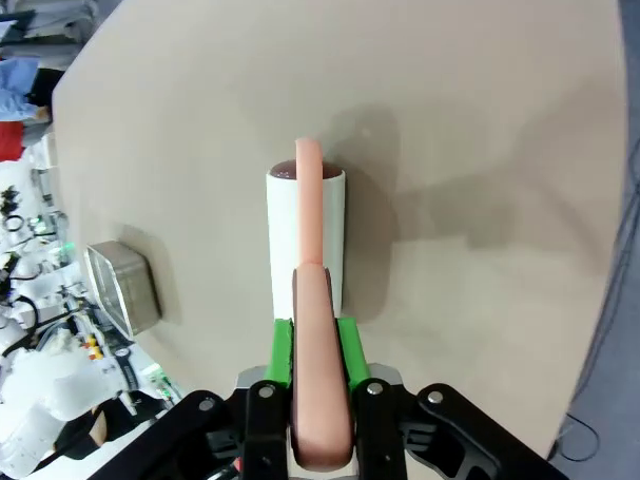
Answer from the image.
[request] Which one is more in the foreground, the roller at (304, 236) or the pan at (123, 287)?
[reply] the roller
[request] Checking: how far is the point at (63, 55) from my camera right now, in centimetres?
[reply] 325.0 cm
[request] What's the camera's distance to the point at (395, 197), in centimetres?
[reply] 21.2 cm
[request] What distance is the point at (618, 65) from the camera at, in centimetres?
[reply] 11.2 cm
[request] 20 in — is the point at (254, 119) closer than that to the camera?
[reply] yes
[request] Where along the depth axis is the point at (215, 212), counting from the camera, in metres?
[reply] 0.348 m
